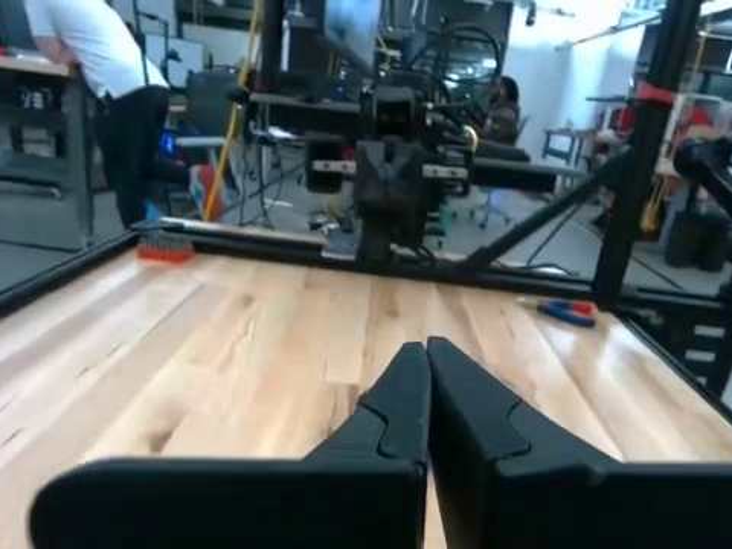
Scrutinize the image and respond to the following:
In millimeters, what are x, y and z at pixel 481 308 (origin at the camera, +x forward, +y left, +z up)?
(676, -159, -47)

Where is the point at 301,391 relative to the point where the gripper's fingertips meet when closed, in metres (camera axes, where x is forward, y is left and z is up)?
(0.329, 0.071, -0.083)

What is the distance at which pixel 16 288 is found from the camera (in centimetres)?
51.0

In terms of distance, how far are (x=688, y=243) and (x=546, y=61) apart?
2124 mm

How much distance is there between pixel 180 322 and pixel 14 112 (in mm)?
3105

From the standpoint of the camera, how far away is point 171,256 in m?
0.685

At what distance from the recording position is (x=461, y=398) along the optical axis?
75 millimetres

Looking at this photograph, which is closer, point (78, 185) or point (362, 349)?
point (362, 349)

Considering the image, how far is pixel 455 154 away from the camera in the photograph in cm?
56.6

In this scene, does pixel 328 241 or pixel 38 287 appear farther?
pixel 328 241

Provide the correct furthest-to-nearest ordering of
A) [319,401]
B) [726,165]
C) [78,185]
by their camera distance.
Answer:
[78,185] → [726,165] → [319,401]

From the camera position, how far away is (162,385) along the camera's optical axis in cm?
42.0

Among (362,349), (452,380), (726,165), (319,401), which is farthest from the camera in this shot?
(726,165)

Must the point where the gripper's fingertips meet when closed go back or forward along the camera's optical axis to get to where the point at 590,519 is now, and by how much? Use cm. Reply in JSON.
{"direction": "back", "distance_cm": 7.0}

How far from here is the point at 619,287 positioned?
0.742 m

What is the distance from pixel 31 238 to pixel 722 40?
5.574 metres

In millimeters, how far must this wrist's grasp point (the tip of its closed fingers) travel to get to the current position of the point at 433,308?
552

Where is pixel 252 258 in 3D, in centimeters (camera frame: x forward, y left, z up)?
(74.4, 16.9, 2.4)

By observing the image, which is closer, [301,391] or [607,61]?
[301,391]

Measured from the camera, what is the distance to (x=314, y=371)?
1.544 feet

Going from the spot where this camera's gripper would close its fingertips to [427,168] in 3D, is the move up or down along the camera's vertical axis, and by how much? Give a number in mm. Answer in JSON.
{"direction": "up", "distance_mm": 143}

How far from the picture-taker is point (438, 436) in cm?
8.5

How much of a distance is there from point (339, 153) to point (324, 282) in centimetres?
19.1

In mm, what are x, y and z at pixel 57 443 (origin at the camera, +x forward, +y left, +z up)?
(344, 213, -116)

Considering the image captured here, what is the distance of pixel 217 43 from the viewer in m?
3.968

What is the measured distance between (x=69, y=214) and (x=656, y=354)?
3.126m

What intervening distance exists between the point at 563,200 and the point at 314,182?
1.215ft
